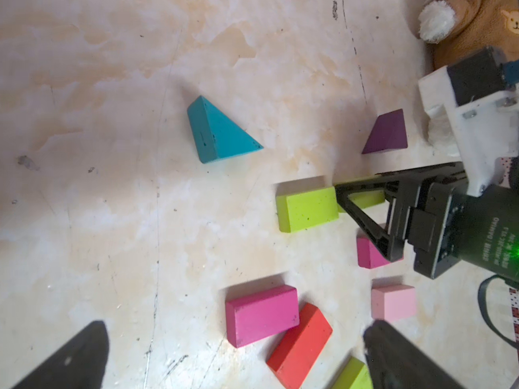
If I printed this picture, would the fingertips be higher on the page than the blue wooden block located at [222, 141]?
No.
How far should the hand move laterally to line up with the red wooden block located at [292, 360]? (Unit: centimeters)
4 centimeters right.
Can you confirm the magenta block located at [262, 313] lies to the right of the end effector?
Yes.
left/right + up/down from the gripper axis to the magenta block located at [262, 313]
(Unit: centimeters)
2 centimeters right, 9 centimeters down.
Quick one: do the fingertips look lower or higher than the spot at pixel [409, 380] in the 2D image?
Higher.
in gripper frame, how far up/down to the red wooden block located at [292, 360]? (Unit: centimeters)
13 centimeters down.
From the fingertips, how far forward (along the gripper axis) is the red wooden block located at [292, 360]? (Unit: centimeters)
~7 centimeters.
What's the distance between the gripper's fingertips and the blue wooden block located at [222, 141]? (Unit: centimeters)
~12 centimeters.
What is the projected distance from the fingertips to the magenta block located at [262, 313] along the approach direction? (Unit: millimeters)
~79 millimeters.
